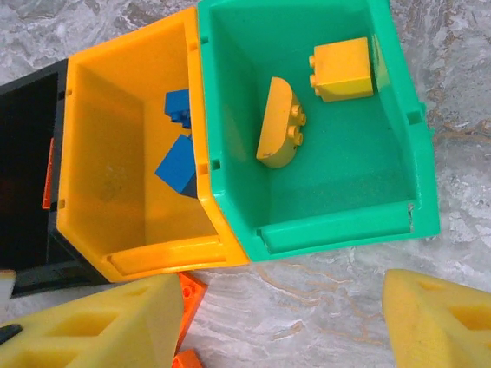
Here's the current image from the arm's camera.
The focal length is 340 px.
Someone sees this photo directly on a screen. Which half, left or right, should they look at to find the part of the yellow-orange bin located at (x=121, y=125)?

Left.

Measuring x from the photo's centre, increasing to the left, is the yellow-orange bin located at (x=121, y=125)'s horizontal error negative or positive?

Positive.

